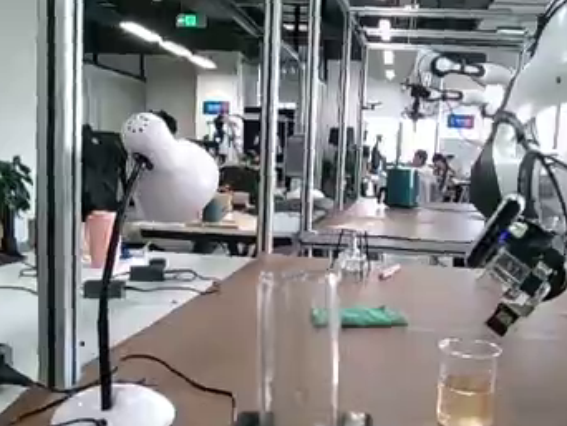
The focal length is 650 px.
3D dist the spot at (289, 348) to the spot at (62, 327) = 77.1 centimetres
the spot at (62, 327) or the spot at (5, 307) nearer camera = the spot at (62, 327)
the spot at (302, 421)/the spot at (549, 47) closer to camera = the spot at (302, 421)
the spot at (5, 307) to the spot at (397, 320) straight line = 77.7 centimetres
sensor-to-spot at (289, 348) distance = 13.9 centimetres
